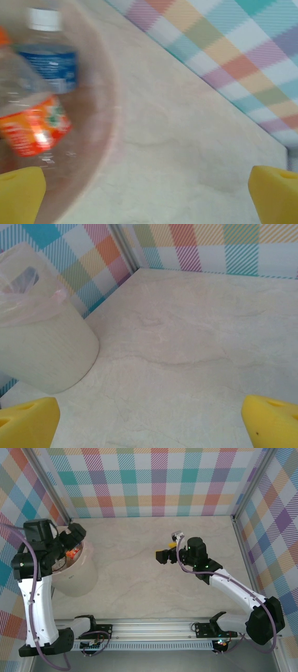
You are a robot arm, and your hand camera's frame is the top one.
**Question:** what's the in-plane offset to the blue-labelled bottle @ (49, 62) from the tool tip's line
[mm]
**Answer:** Correction is 101 millimetres left and 13 millimetres up.

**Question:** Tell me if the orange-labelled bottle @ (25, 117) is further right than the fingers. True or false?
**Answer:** false

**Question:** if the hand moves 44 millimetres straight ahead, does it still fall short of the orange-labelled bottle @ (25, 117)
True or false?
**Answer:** true

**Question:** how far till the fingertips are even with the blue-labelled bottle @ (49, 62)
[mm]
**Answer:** 142 millimetres from the fingertips.

